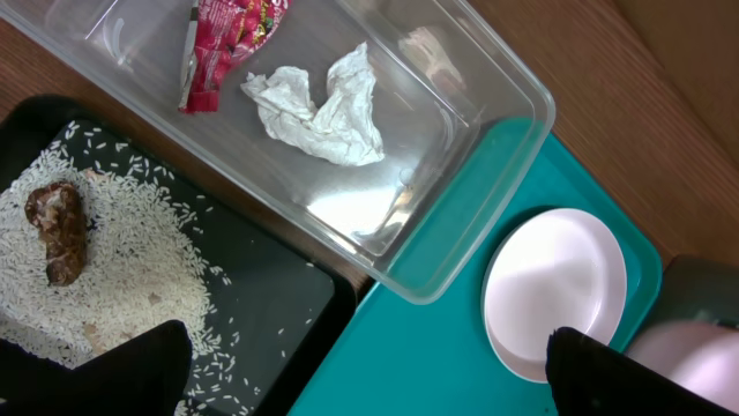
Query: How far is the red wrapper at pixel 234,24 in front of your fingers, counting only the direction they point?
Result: 23.8 cm forward.
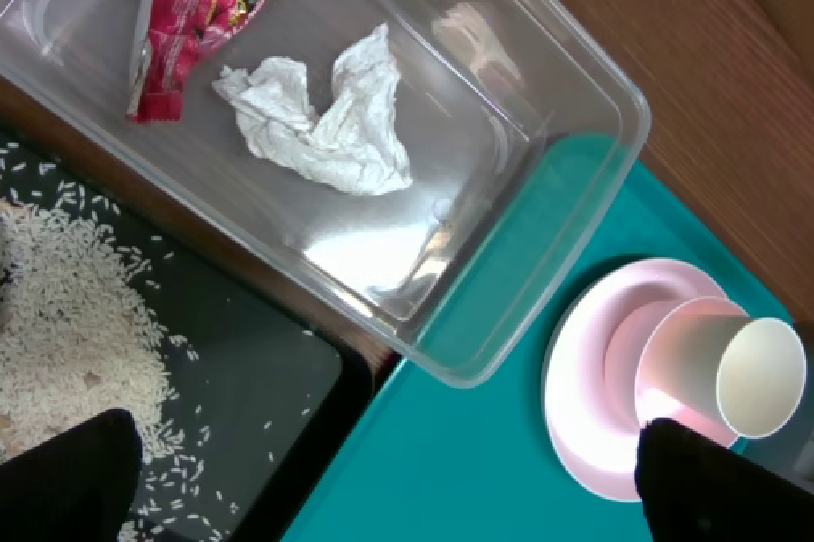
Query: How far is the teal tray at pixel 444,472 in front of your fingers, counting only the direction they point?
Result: 19.2 cm forward.
